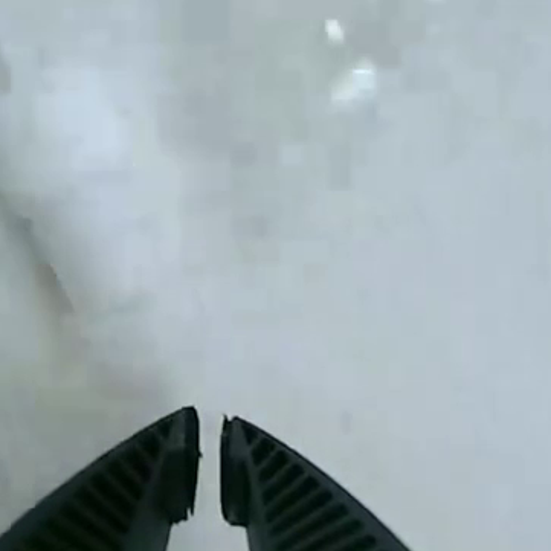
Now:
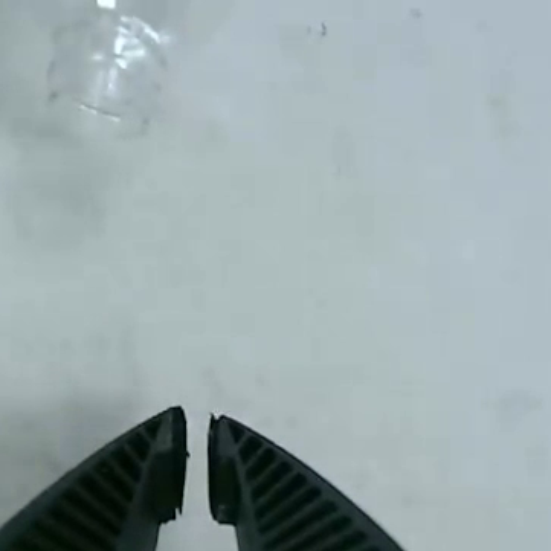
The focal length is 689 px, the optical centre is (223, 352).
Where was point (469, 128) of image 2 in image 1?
out of view
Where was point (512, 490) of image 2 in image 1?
out of view
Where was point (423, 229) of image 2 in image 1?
out of view
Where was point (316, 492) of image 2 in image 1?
on the gripper
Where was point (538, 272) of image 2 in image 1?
out of view
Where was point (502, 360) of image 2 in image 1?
out of view
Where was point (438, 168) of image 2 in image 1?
out of view
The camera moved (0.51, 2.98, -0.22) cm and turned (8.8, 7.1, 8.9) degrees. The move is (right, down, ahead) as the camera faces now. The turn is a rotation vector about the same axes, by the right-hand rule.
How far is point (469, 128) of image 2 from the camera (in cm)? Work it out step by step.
Match in image 1: out of view, so can't triangulate
Depth by eye ≈ 18.3 cm
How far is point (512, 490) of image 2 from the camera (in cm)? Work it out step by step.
Match in image 1: out of view, so can't triangulate
Depth by eye ≈ 17.8 cm
